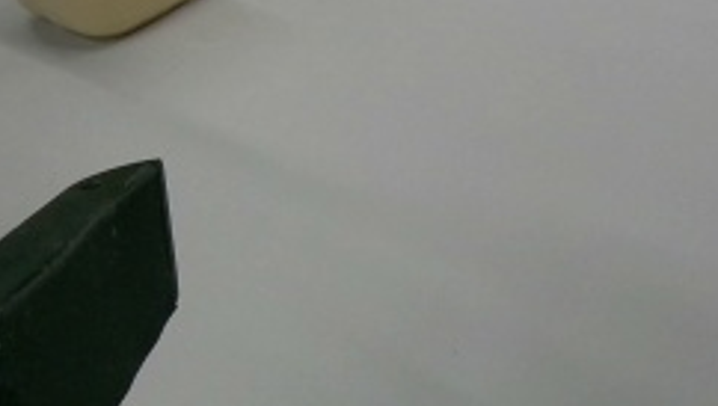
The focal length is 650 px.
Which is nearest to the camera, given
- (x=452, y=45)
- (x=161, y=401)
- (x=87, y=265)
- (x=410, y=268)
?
(x=87, y=265)

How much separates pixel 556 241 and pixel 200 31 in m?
0.21

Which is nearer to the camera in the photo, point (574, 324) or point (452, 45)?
point (574, 324)

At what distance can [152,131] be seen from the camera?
10.61 inches

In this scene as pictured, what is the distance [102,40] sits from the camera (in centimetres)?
33.0

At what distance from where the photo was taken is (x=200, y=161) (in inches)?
9.96

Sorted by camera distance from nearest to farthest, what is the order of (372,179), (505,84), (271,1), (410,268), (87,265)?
(87,265)
(410,268)
(372,179)
(505,84)
(271,1)

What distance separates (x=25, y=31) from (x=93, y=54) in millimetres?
55

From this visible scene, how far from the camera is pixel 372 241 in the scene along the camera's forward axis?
21.4cm

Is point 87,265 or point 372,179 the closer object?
point 87,265

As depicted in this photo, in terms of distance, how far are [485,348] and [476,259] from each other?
1.25 inches

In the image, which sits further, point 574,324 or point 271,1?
point 271,1

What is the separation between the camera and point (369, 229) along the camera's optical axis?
0.22 metres

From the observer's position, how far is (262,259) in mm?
213

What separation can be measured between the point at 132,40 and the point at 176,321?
0.18 meters

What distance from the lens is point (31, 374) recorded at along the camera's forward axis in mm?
65

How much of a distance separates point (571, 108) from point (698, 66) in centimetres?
6.6

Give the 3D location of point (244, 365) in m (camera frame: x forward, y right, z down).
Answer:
(0.186, -0.031, 0.045)

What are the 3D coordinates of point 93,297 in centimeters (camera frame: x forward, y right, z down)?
(7.4, -2.9, 1.0)

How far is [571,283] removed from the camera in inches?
7.63

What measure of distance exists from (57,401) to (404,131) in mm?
197

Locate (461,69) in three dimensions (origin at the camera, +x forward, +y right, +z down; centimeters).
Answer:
(28.1, 4.6, -5.9)

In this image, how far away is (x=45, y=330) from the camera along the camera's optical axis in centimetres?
6.7
